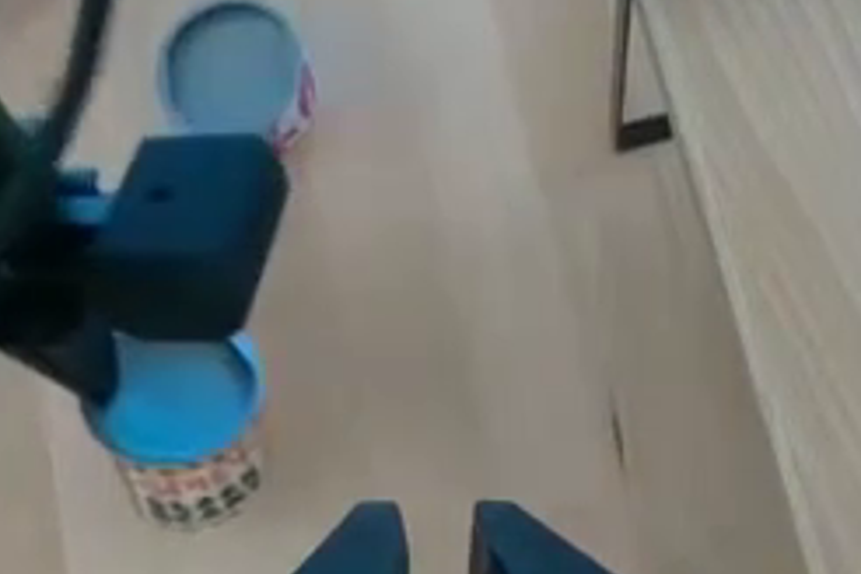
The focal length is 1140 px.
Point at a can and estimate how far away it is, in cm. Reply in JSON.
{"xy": [180, 425], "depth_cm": 39.9}
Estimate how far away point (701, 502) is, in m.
0.440
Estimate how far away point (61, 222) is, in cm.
31.4
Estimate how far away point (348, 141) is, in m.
0.498
